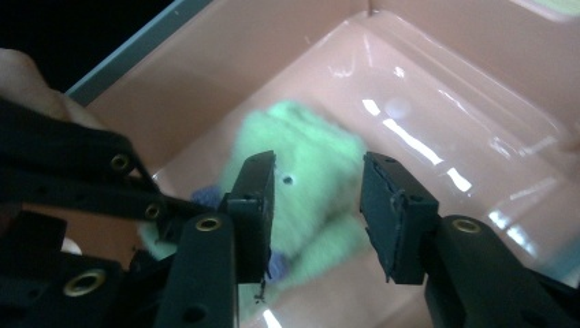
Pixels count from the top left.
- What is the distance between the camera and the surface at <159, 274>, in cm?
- 6.0 cm.
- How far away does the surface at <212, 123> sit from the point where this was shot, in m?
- 0.228 m.
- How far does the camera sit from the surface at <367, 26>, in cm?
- 21.9 cm.
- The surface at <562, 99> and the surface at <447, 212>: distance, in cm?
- 7.8 cm.
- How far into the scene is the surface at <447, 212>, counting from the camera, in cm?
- 15.9 cm.
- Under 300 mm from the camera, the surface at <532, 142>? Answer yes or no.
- Yes.
